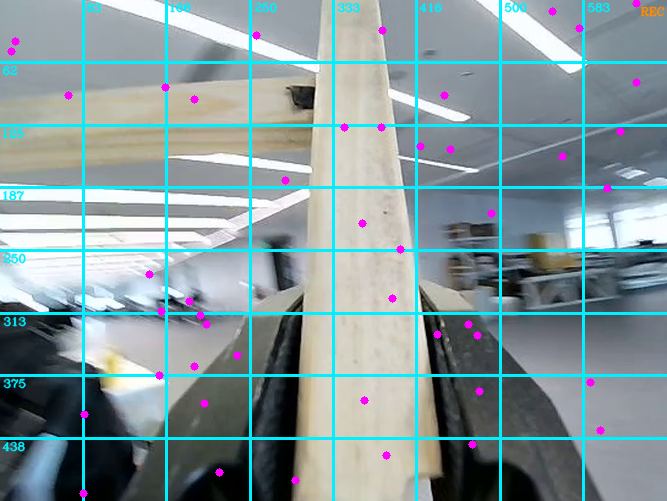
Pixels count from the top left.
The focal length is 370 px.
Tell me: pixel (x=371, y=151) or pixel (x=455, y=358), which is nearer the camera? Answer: Pixel (x=455, y=358)
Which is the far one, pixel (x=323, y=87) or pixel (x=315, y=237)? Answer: Pixel (x=323, y=87)
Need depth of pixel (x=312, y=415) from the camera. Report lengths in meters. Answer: 0.06 m
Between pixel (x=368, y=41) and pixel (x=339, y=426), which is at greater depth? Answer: Pixel (x=368, y=41)
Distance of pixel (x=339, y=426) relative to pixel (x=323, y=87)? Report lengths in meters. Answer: 0.09 m
